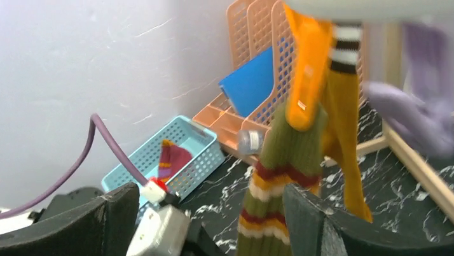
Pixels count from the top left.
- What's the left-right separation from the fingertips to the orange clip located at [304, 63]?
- right: 5.6 cm
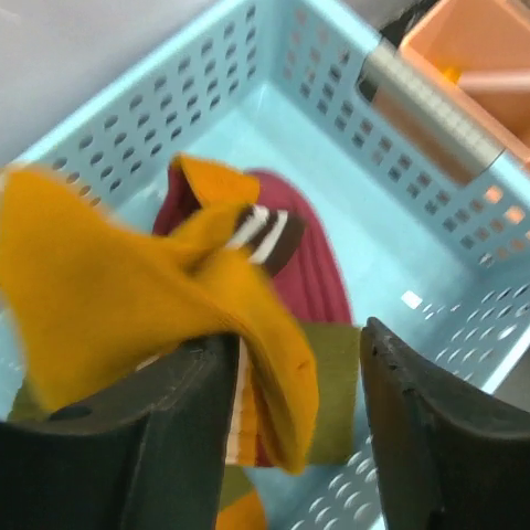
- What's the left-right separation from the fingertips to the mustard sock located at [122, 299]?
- left: 4.6 cm
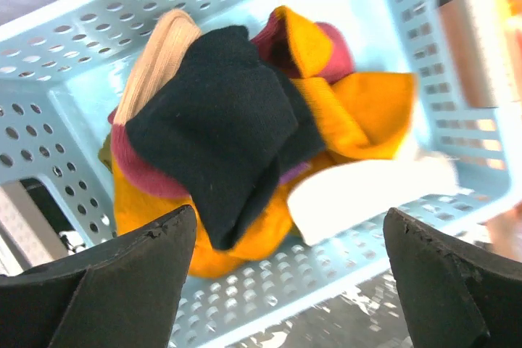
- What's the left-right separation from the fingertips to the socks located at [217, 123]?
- left: 3.7 cm
